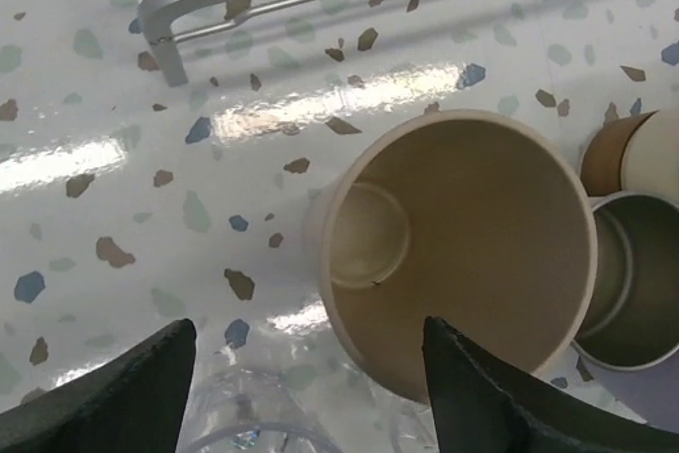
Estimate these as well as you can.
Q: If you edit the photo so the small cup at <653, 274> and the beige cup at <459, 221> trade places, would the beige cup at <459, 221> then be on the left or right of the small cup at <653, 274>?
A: right
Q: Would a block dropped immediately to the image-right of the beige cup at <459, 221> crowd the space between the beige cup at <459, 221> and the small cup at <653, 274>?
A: yes
